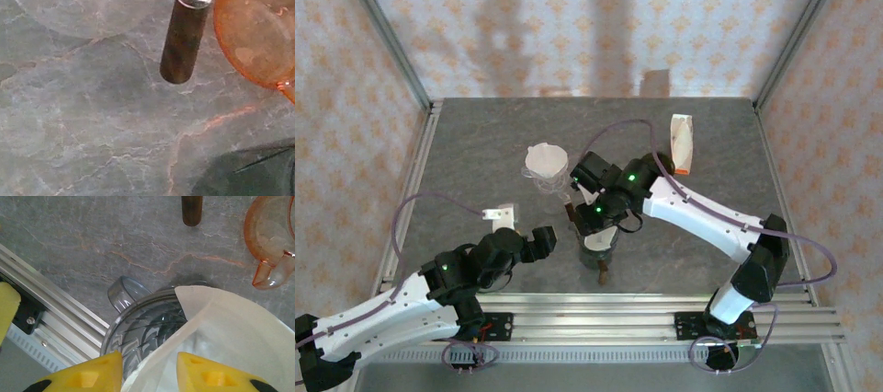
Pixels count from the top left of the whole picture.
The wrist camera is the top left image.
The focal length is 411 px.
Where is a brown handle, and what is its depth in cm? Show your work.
Pixel: (184, 39)
Opposite edges: (166, 36), (199, 44)
Size in pixels = sqrt((199 - 166)**2 + (44 - 36)**2) = 34 px
Actual size ~ 2.1 cm
Depth = focal length * actual size / size in pixels = 411 * 2.1 / 34 = 25.4 cm
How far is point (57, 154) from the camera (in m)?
0.251
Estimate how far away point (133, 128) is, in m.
0.280
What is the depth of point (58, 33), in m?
0.280
